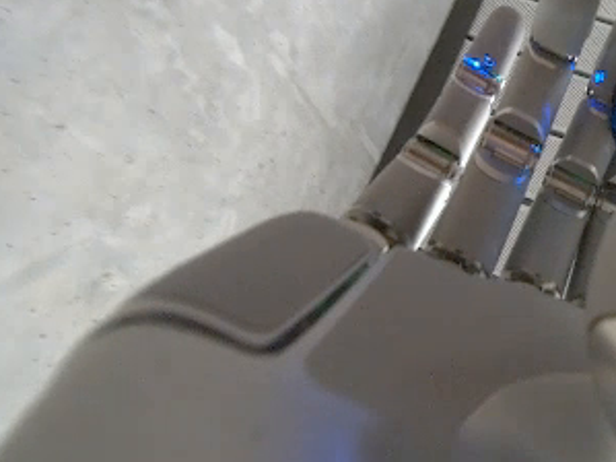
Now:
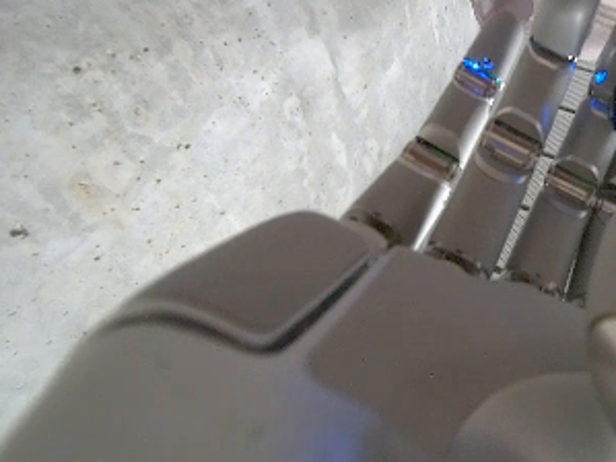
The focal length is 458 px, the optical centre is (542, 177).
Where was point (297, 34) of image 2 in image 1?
out of view
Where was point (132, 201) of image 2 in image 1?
out of view
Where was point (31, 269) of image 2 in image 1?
out of view
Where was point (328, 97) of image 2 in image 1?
out of view
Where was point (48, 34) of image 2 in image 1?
out of view
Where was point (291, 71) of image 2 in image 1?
out of view
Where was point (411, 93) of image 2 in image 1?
out of view
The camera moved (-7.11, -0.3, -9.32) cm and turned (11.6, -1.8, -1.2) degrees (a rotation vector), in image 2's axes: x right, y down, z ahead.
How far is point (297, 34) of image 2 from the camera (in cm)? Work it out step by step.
In image 1: out of view, so can't triangulate
Estimated depth ≈ 60.1 cm
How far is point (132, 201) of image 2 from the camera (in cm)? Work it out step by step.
In image 1: out of view, so can't triangulate
Estimated depth ≈ 45.7 cm
